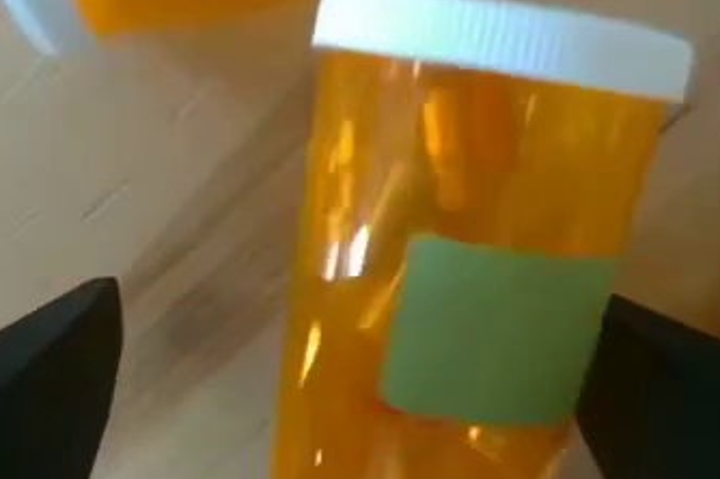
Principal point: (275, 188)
Relative to the point where the closed fingertips meet, find the position of the pill bottle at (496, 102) along the camera axes x right, y down, z forward. Give the answer in centimetres.
Answer:
(1.3, -2.8, -3.6)
